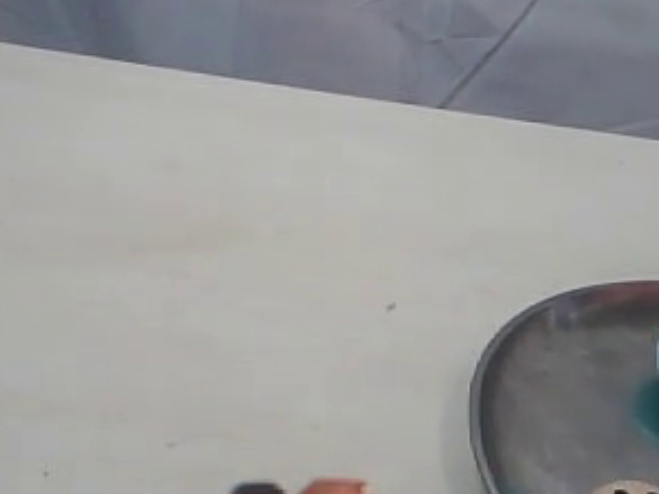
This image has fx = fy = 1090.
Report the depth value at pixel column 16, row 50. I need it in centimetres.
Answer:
67.4 cm
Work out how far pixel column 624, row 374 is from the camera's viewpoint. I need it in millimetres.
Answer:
479 mm
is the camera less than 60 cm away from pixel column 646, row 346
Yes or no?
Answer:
Yes
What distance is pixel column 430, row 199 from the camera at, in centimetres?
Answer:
59.6 cm
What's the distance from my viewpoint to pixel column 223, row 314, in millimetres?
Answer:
471 mm
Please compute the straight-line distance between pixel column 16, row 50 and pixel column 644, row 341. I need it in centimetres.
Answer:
41.2 cm
